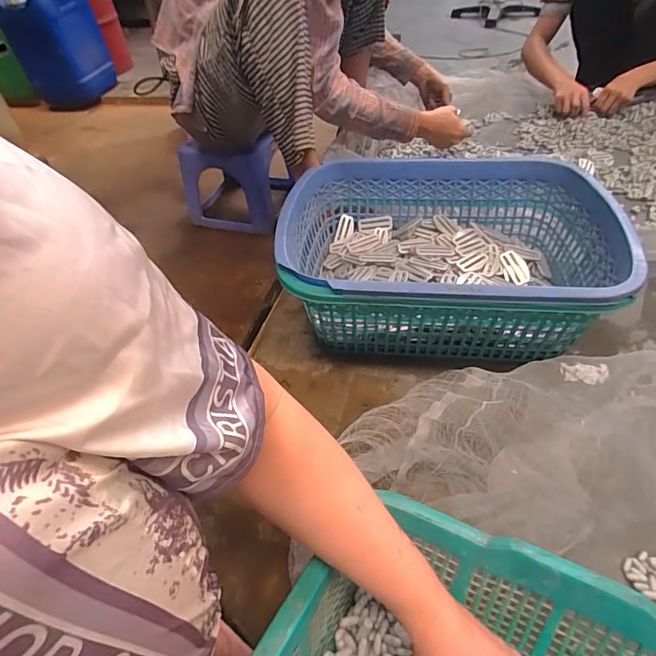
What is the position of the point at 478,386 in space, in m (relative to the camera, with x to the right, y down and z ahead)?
(0.156, 0.060, 0.459)

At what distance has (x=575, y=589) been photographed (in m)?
0.347

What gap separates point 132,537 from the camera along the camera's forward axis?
17.0cm

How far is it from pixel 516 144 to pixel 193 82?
2.590 ft

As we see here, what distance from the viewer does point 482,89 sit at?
1.266 meters

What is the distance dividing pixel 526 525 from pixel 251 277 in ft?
2.592

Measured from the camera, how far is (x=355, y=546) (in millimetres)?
313

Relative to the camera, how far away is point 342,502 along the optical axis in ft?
1.017

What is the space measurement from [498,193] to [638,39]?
88.0 centimetres

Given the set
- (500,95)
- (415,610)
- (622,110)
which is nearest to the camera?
(415,610)

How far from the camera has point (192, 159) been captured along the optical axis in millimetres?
1111

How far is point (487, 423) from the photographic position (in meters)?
0.421

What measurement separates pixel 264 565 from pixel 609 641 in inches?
12.47

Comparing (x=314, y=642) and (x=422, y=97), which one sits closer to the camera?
(x=314, y=642)

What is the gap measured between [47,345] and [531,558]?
38.2cm

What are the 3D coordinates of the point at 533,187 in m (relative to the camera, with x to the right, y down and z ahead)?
(0.334, -0.229, 0.724)

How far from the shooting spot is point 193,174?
1144mm

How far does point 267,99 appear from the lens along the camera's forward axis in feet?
2.472

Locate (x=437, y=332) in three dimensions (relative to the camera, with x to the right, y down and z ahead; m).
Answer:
(0.147, 0.006, 0.598)

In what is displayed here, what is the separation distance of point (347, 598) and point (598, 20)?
147.6cm

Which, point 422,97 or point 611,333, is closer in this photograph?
point 611,333

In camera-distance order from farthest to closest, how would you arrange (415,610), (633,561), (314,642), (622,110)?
(622,110)
(633,561)
(314,642)
(415,610)
